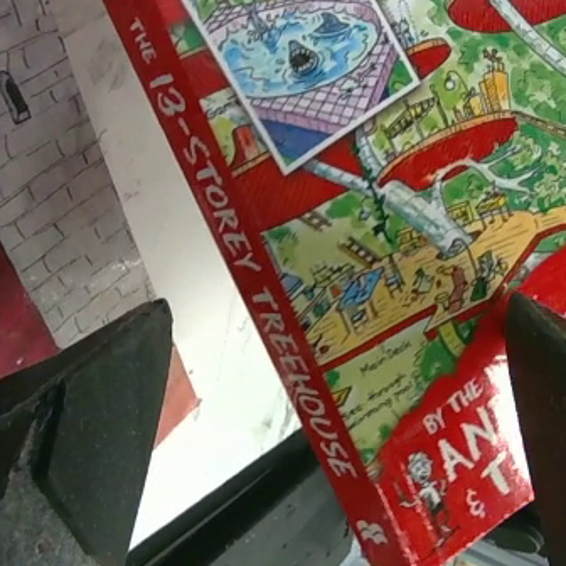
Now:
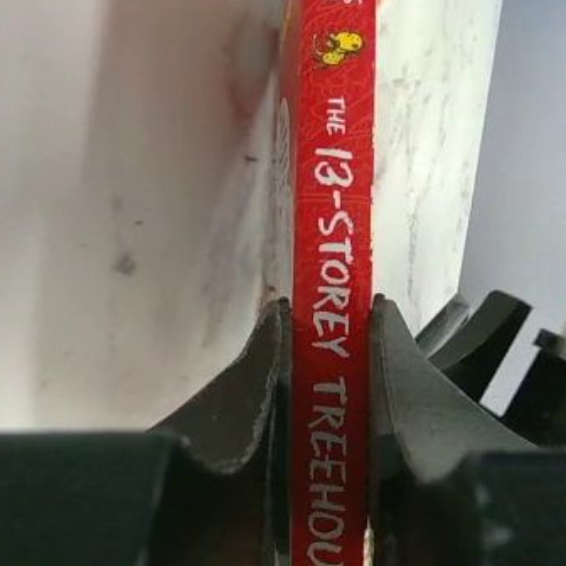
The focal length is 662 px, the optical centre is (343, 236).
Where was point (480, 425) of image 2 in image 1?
on the gripper
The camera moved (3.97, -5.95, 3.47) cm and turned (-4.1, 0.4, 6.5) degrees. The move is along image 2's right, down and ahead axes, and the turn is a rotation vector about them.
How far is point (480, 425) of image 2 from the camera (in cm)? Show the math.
Match in image 1: it moves with the camera, so can't triangulate
Depth by eye ≈ 7.9 cm
